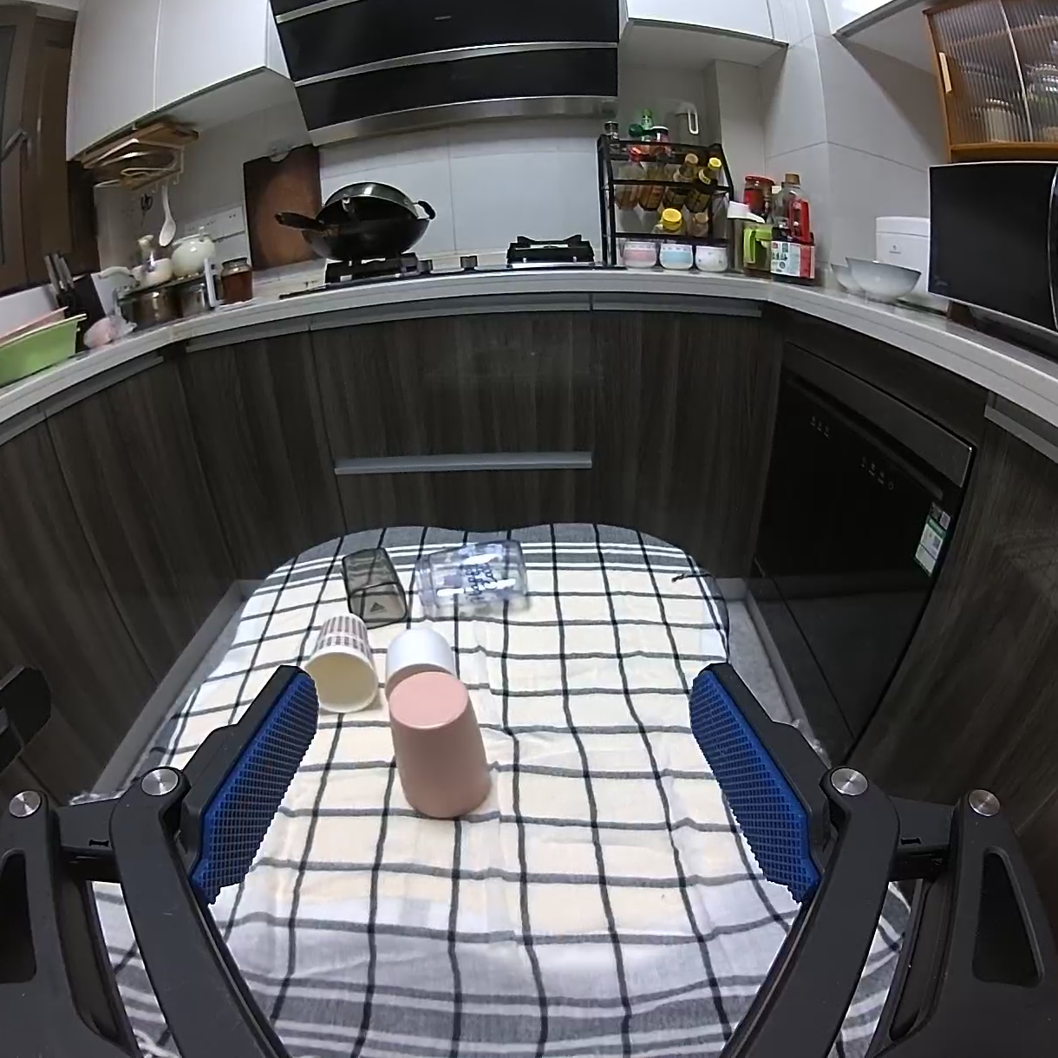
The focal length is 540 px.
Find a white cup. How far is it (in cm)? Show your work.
Position in the image: (415, 649)
Opposite edges: (386, 665), (449, 646)
Apparent size = sqrt((449 - 386)^2 + (665 - 646)^2) = 66 px
True size: about 6.2 cm
Depth = focal length * true size / apparent size = 540 * 6.2 / 66 = 50.7 cm
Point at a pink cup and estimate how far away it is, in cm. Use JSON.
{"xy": [440, 750], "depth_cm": 35.0}
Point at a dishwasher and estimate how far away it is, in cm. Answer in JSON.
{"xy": [864, 488], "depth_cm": 68.5}
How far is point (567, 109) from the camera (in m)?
1.16
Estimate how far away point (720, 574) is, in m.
1.26
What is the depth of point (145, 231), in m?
1.33
